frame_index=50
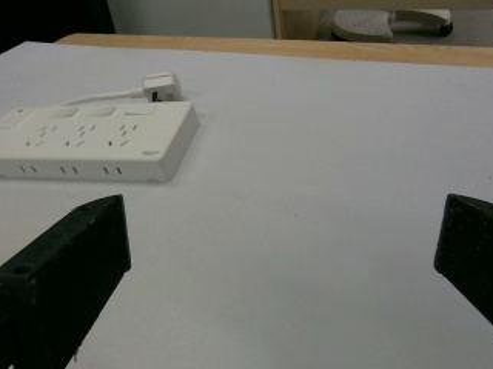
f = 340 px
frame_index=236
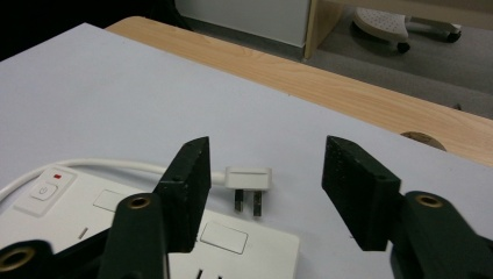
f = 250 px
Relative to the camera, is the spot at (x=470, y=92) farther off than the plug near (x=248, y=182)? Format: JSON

{"answer": true}

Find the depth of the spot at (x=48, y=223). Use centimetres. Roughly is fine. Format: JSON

{"answer_cm": 18}

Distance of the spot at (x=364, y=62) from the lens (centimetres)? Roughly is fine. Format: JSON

{"answer_cm": 140}

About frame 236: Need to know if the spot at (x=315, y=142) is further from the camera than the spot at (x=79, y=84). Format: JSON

{"answer": false}

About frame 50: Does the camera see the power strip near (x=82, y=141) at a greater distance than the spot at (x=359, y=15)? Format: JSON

{"answer": false}

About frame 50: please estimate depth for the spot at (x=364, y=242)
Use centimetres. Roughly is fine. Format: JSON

{"answer_cm": 21}

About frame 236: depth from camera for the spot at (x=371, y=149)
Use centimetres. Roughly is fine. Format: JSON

{"answer_cm": 24}

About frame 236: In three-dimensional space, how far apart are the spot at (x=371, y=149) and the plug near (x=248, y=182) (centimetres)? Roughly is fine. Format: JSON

{"answer_cm": 13}

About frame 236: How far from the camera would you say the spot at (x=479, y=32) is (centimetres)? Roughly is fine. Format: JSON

{"answer_cm": 156}

